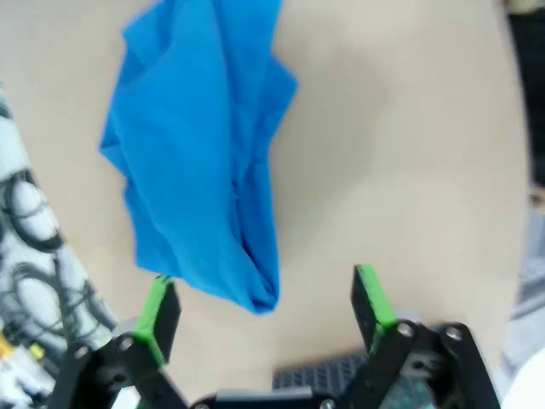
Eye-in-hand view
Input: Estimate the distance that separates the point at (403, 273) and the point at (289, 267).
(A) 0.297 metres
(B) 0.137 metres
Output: B
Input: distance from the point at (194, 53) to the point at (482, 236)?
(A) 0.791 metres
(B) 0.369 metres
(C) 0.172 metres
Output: B
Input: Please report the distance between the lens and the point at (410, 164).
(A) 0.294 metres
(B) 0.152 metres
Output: A
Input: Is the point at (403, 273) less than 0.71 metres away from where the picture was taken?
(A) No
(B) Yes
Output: B
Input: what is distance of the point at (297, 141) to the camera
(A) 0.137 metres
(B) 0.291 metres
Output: B
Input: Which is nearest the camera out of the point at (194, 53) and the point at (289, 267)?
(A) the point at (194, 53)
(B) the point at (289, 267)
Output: A
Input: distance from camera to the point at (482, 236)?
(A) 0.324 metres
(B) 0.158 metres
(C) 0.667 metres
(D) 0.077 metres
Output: A
